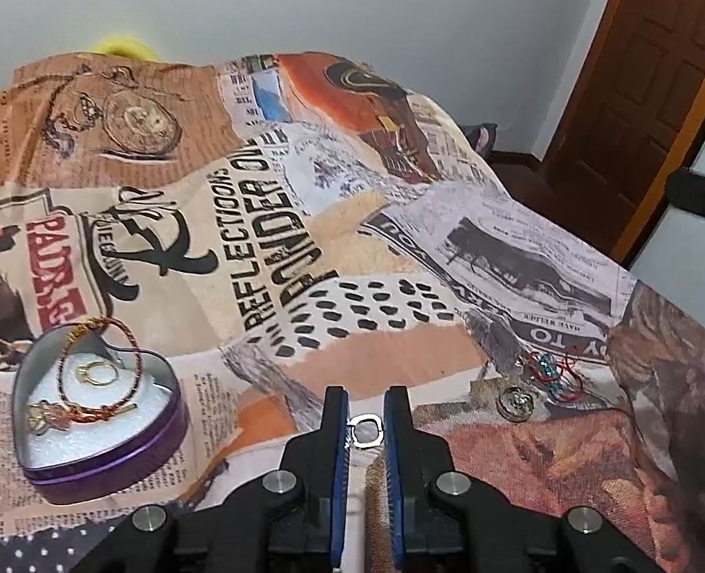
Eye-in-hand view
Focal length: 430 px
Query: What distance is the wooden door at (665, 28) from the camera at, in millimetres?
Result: 1234 millimetres.
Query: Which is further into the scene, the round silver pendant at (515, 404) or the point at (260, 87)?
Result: The point at (260, 87).
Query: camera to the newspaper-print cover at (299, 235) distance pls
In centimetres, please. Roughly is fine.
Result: 35 centimetres.
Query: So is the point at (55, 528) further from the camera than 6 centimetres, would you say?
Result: Yes.
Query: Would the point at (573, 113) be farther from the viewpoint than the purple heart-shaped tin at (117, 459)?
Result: Yes.
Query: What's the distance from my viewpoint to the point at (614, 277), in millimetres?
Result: 379 millimetres.
